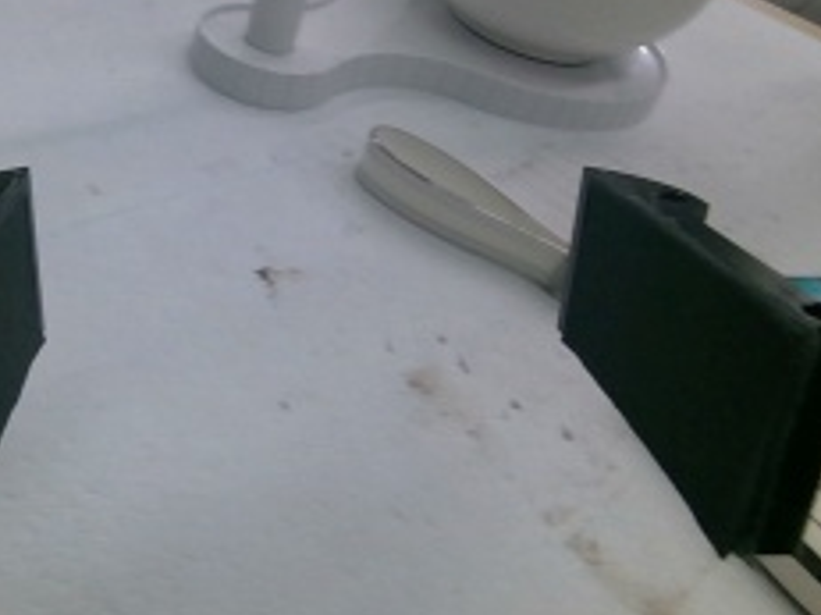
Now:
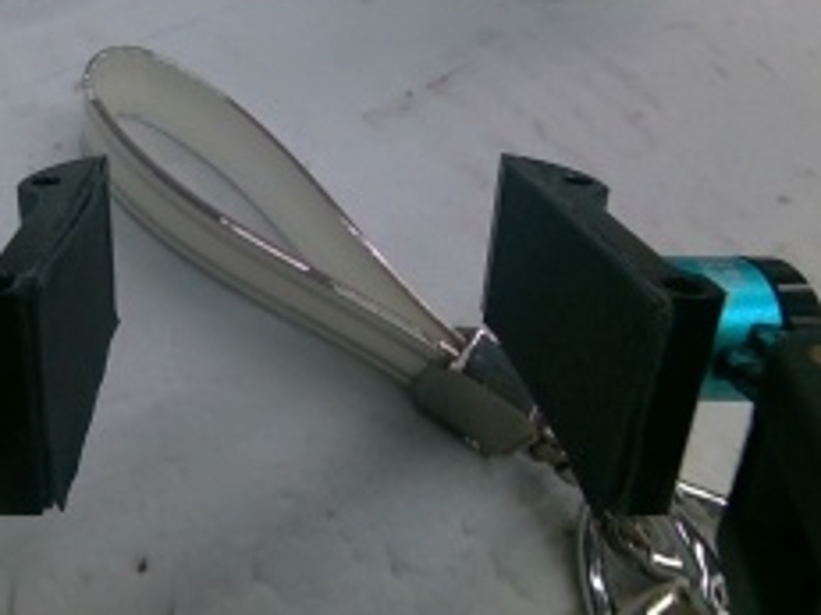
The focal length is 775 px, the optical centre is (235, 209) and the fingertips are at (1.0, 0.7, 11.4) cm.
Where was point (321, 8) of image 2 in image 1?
[455, 130]
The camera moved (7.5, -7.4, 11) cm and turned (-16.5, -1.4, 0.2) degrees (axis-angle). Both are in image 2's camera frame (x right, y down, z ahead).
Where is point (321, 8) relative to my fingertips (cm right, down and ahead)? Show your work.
Same point in image 1: (455, 130)
Lens distortion: small
Without the rotation = (455, 130) rotated by (16.5, 1.4, -0.2) degrees = (493, -112)
Shift in x = 493 - 321 = 172 px
Pixels from centre = 493 - 235 = 258 px
Depth = (focal length * move right - pixels from centre * move ahead) / shift = (775 * 7.5 - 258 * 11) / 172 = (5812.5 - 2838) / 172 = 2974.5 / 172 = 17.3 cm
Right of the camera = (x - centre x) * depth / focal length = (321 - 235) * 17.3 / 775 = 1.9 cm
Down from the camera = (y - centre y) * depth / focal length = (8 - 209) * 17.3 / 775 = -4.5 cm
From the fingertips = (right, down, depth) - fingertips = (1.9, -4.5, 17.3) - (1.0, 0.7, 11.4) = (0.9, -5.2, 5.9) cm
Is that point where the fingertips would close? no
